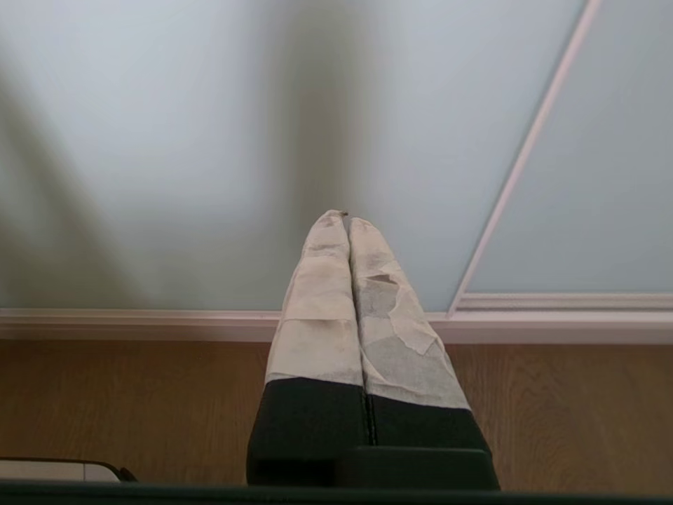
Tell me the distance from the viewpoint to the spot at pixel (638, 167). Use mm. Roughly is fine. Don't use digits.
Five hundred fifty millimetres.
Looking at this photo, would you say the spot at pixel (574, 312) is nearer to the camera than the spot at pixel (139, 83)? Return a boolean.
False
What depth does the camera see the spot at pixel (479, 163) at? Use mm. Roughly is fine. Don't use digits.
Five hundred thirty-two millimetres.
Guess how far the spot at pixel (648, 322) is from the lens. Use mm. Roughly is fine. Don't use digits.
Eight hundred twenty-seven millimetres.
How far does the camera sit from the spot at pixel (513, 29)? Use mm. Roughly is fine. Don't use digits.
Four hundred nine millimetres.
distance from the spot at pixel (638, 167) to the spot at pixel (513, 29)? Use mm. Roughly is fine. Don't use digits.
Two hundred sixty-two millimetres.
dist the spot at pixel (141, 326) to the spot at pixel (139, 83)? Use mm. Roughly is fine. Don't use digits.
Four hundred ninety-two millimetres.
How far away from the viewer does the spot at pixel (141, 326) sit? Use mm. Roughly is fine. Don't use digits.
Seven hundred eighty-three millimetres.
